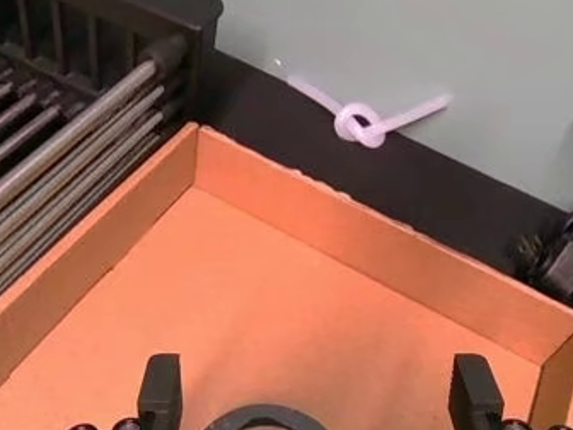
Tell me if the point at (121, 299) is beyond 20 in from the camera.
No
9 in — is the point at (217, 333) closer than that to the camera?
No
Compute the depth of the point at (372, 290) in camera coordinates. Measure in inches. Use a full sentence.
The range from the camera to the point at (372, 290) is 12.5 in.
